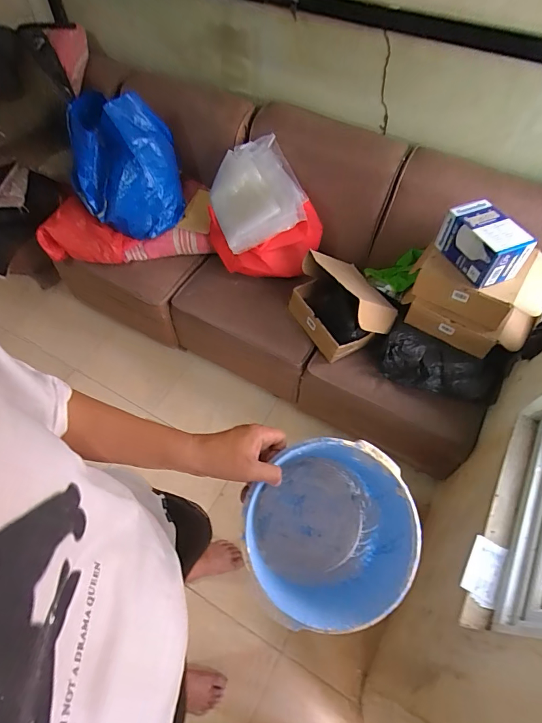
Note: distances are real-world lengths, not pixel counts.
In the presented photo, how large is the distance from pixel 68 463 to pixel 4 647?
0.107m

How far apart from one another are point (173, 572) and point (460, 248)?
1025 mm

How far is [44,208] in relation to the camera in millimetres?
1690

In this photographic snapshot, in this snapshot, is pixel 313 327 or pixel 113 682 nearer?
pixel 113 682

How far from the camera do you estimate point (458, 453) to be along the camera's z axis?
121.0 cm

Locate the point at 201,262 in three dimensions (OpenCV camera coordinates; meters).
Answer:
(-0.278, -0.396, 1.551)

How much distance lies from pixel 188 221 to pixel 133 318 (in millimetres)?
510

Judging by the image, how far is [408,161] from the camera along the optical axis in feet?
4.250

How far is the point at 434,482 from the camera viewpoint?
1.314 meters

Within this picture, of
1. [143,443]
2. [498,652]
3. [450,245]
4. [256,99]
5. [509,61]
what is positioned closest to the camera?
[143,443]

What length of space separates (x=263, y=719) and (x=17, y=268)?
2.066m

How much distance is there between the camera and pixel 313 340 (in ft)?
4.234

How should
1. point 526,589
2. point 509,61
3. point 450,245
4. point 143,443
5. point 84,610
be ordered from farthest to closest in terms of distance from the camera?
1. point 509,61
2. point 450,245
3. point 526,589
4. point 143,443
5. point 84,610

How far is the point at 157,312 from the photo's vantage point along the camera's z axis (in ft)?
4.908

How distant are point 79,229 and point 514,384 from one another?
65.00 inches

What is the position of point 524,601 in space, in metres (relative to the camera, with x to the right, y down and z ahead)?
(0.465, 0.438, 0.710)

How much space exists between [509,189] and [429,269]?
437mm

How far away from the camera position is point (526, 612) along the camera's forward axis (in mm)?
690

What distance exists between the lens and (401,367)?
1.187 meters

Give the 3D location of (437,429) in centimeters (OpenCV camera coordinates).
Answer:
(51.3, 21.0, 119.2)

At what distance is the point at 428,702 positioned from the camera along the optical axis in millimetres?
673

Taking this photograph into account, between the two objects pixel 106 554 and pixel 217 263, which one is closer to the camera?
pixel 106 554

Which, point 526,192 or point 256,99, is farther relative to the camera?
point 256,99
